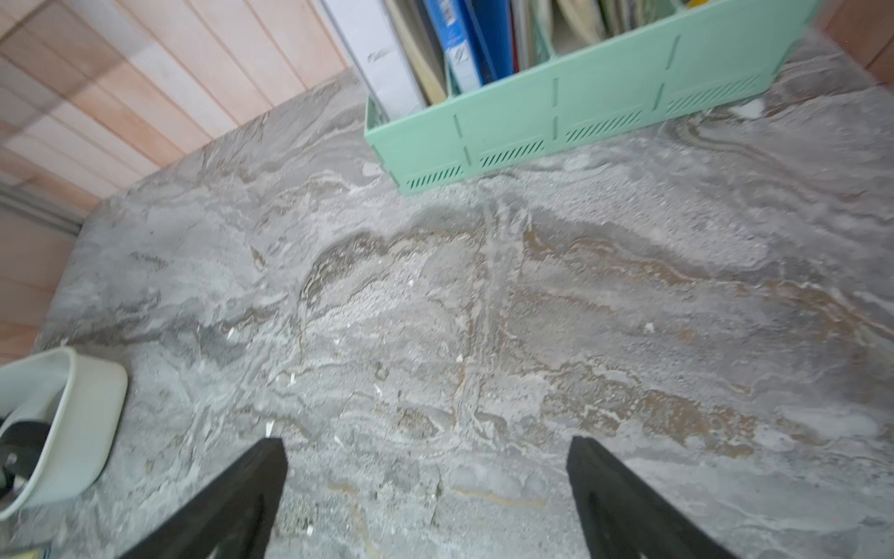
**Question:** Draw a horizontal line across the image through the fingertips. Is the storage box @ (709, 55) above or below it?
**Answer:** Above.

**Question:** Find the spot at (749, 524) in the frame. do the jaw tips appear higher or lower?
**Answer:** Higher.

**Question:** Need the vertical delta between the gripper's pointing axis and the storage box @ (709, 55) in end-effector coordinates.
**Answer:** Up: 120 millimetres.

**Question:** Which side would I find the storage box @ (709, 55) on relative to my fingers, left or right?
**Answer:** Right.

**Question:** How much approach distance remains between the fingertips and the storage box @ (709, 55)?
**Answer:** Approx. 212 millimetres.

